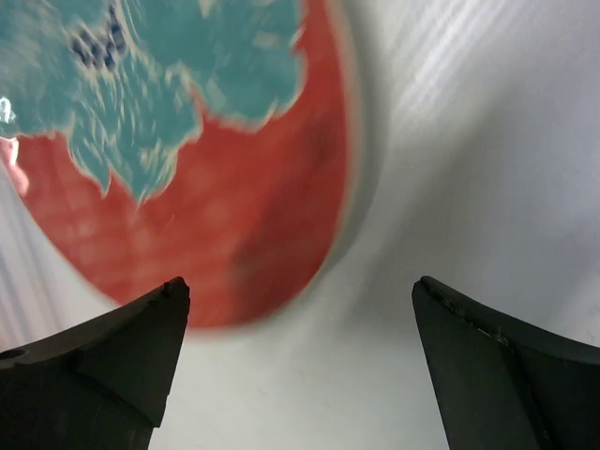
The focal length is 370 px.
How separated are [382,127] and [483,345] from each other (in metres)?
0.092

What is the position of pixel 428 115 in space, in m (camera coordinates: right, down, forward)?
(0.048, -0.043, 0.141)

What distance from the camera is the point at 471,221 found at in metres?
0.149

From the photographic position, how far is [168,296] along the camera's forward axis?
0.125 metres

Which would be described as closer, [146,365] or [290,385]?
[146,365]

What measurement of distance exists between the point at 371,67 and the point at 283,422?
0.714 ft

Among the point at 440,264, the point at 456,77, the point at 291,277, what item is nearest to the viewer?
the point at 456,77

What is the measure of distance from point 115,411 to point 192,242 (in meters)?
0.112

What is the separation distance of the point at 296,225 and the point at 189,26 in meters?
0.097

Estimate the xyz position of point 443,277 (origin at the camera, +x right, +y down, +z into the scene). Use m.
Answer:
(0.062, 0.022, 0.162)

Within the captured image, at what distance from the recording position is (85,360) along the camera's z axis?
0.078 m

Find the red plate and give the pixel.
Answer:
[187, 141]

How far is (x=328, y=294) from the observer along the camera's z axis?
0.622ft

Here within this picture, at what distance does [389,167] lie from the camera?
154 mm

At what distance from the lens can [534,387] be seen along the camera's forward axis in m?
0.071

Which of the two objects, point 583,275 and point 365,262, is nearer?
point 583,275

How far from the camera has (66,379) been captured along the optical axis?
0.072 meters

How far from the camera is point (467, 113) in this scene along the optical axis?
0.136 metres
